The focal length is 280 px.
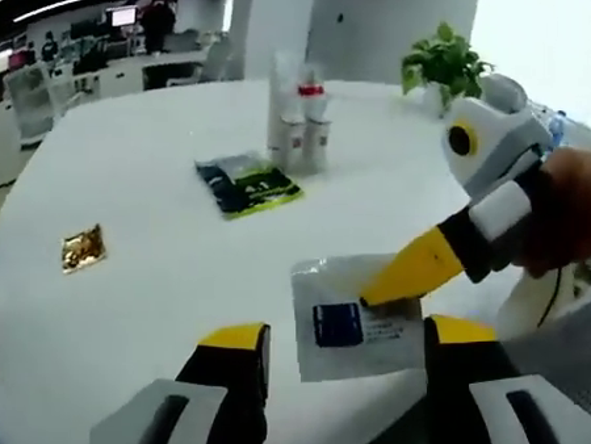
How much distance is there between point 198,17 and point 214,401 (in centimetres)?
559.7

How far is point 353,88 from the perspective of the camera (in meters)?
1.120

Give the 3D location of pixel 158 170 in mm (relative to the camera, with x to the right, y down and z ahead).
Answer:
(-225, -76, 407)

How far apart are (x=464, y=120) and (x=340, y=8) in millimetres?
3477

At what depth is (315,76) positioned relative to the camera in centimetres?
38.3

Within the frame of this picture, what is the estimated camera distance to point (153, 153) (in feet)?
1.490

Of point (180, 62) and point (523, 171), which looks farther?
point (180, 62)

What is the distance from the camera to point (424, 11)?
6.147 feet

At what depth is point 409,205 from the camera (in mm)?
380

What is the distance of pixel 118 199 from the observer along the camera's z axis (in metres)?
0.339

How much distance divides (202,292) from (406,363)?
18.5 cm

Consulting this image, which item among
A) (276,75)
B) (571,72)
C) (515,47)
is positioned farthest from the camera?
(515,47)

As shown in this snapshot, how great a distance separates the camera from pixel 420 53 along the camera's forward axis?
0.839m

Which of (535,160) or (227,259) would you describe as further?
(227,259)

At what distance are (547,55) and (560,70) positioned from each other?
159 millimetres

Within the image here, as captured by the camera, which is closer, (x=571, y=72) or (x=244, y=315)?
(x=244, y=315)

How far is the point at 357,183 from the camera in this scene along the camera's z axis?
1.380 feet

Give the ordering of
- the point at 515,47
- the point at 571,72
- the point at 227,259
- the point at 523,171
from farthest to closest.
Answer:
1. the point at 515,47
2. the point at 571,72
3. the point at 227,259
4. the point at 523,171

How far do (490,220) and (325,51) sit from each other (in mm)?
3591

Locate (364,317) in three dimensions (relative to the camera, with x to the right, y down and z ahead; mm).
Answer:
(32, 46, 126)

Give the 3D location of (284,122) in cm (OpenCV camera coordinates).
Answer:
(-1.9, -13.9, 37.9)

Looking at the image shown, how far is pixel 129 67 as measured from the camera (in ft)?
5.604

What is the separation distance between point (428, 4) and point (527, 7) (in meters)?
0.987
